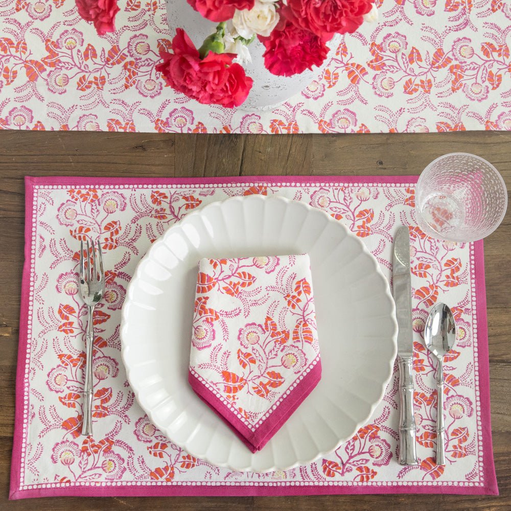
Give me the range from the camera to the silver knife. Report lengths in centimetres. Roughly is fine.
Roughly 77cm.
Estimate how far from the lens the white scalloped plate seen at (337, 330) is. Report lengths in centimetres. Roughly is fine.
Roughly 75cm.
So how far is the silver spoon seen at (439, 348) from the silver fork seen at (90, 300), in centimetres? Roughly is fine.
Roughly 37cm.
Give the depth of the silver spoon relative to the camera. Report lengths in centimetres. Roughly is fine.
Roughly 78cm.
